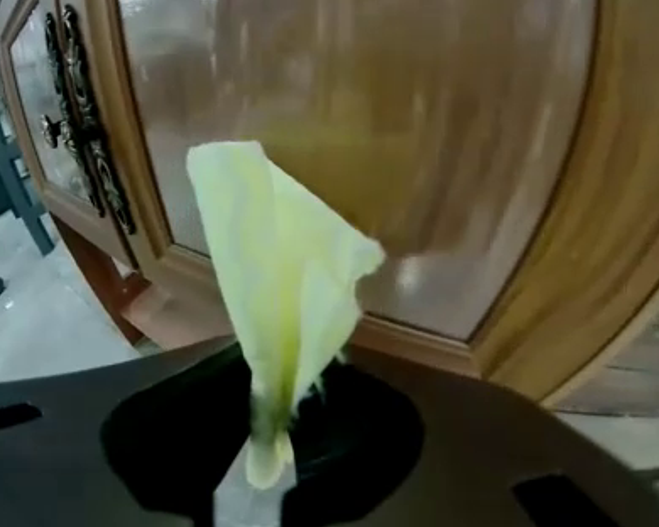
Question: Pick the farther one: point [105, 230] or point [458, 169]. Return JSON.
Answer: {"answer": "point [105, 230]"}

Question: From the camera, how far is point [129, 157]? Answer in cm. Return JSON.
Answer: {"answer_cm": 10.1}

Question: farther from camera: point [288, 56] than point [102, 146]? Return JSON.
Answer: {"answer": false}

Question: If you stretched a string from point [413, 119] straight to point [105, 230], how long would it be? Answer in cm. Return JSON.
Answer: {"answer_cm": 22.8}

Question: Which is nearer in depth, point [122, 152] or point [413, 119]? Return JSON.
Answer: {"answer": "point [413, 119]"}

